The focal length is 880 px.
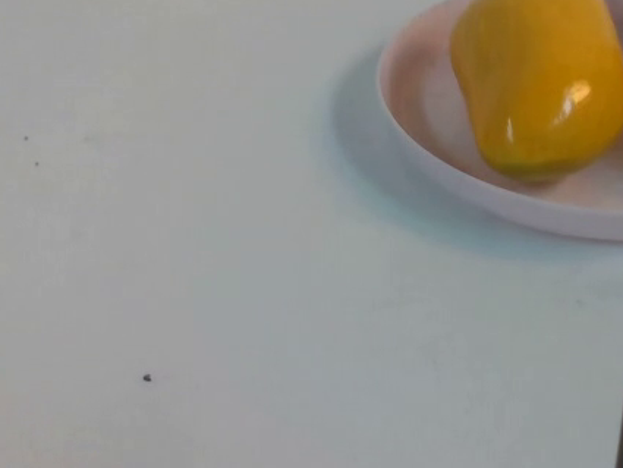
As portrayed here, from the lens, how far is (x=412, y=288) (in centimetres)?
30.7

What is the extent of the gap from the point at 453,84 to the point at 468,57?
0.062m

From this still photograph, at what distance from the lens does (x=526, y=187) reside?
335 mm

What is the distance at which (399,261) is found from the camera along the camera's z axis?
1.042 ft

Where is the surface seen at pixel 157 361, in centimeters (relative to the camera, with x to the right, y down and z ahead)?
(-5.0, 4.2, 29.1)

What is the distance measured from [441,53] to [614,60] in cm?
10.5

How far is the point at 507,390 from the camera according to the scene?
0.270m

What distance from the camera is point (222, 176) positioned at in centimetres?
36.4

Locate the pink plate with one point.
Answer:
[417, 119]

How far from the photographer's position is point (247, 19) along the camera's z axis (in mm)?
463

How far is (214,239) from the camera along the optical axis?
0.335 m

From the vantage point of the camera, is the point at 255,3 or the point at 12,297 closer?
the point at 12,297

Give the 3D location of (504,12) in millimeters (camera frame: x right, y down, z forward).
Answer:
(70, -81, 323)

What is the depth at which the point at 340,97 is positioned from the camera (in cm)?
40.2

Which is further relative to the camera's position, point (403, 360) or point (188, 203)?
point (188, 203)

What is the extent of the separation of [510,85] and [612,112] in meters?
0.038

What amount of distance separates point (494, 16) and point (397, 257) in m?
0.095

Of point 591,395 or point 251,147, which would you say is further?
point 251,147
